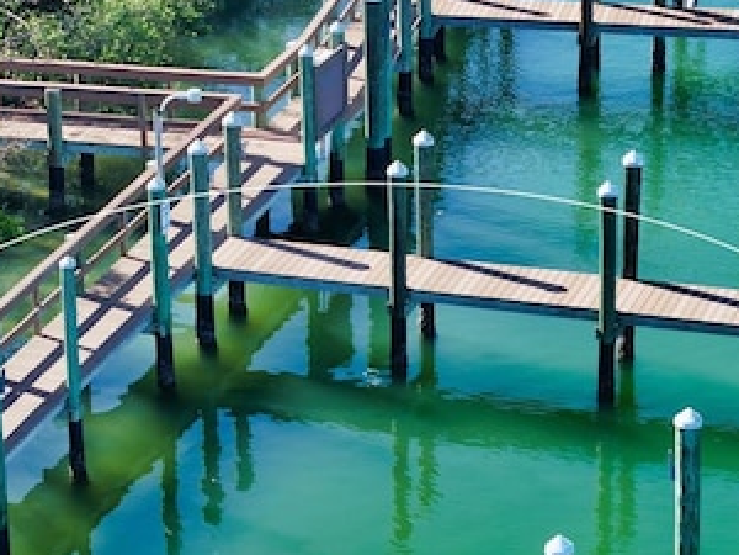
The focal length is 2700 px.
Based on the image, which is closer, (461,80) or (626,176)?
(626,176)

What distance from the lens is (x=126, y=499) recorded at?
2999 cm

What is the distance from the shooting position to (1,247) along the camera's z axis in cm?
3468

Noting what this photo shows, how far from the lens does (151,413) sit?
31636 millimetres

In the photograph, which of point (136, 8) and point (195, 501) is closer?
point (195, 501)

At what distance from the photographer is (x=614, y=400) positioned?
31.4m

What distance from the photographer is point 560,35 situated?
144 ft

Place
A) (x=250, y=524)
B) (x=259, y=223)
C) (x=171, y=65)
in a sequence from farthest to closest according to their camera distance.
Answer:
(x=171, y=65) > (x=259, y=223) > (x=250, y=524)

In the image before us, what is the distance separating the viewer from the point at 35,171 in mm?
37945

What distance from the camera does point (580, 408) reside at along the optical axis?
3149 cm

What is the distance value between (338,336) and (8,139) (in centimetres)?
559

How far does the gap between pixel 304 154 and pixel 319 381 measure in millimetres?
3939

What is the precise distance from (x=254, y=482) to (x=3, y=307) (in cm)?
355

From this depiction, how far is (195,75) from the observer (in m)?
35.4

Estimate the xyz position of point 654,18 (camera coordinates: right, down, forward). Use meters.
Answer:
(4.27, -3.88, 40.46)

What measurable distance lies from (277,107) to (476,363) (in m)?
6.99

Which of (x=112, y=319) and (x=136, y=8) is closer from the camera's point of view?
(x=112, y=319)

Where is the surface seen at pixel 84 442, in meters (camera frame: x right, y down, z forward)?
(-3.21, 1.86, 30.48)

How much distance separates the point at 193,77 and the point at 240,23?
963 centimetres

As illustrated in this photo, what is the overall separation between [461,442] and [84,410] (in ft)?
14.5

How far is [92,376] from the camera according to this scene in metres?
30.5

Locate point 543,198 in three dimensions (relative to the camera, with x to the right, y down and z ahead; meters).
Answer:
(2.39, -1.08, 37.06)

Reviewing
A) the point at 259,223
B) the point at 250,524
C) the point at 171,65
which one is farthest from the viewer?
the point at 171,65
